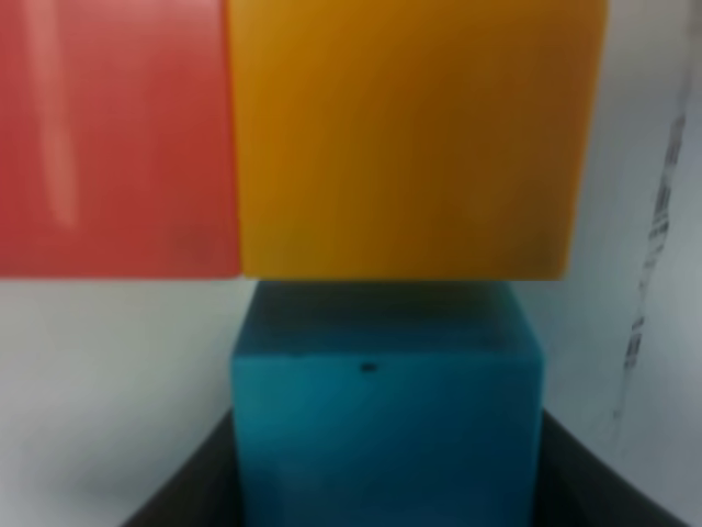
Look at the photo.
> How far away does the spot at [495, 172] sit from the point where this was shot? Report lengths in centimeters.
About 8.0 centimeters.
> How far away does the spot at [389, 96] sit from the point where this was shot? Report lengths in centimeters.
About 7.6 centimeters.
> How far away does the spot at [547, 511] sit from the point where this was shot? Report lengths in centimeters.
About 10.2 centimeters.
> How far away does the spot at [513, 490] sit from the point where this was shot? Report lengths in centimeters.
About 9.4 centimeters.
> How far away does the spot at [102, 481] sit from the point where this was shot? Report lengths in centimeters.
About 9.1 centimeters.
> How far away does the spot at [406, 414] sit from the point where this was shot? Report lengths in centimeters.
About 8.8 centimeters.
